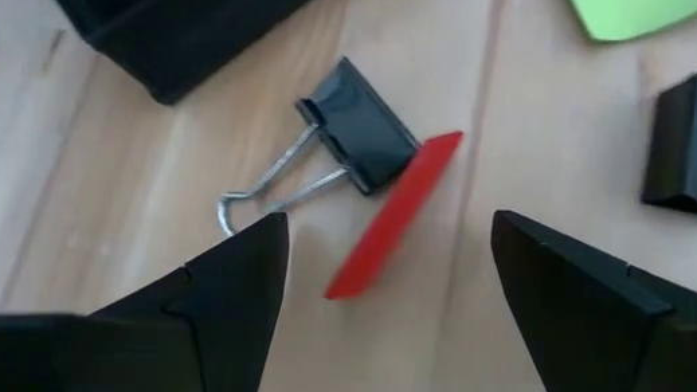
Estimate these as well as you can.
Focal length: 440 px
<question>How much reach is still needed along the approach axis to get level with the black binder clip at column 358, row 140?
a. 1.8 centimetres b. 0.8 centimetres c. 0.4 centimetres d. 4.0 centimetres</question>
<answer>a.</answer>
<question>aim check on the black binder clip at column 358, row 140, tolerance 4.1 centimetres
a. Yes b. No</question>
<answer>a.</answer>
